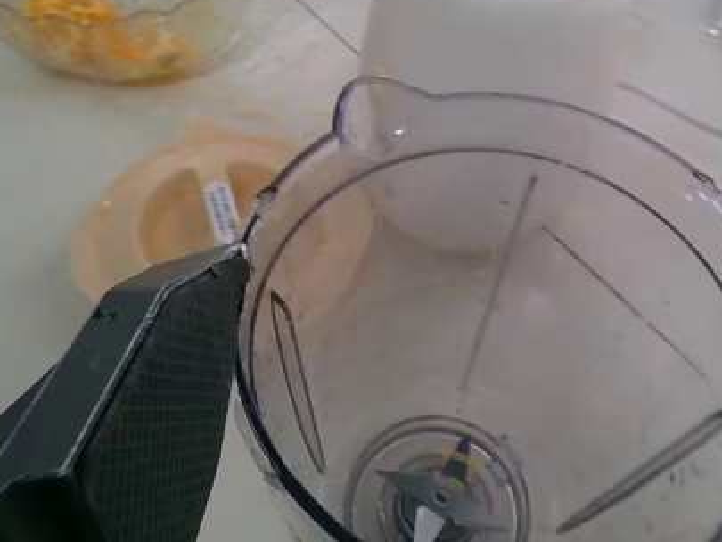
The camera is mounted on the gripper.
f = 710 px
Checking: how far is the surface at [188, 371] from my camera right now, in cm? Answer in JSON.
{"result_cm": 7.9}
what is distance between the surface at [188, 371] and the surface at [234, 309]
(in cm) Answer in JSON.
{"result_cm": 1.8}
Report the depth value at the surface at [109, 32]. (in cm) Answer in JSON.
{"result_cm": 37.9}
I'm trying to figure out if the surface at [114, 200] or the surface at [34, 393] is closer to the camera. Which? Answer in JSON.
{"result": "surface at [34, 393]"}
Next: the surface at [116, 216] or the surface at [234, 309], which is closer to the camera? Answer in JSON.
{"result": "surface at [234, 309]"}
What's the distance from my viewpoint to the surface at [164, 246], in cm? Answer in JSON.
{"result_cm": 34.1}
I need the actual distance from the surface at [34, 393] to the surface at [109, 32], not the on-screen one. (in cm) Answer in JSON.
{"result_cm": 35.8}
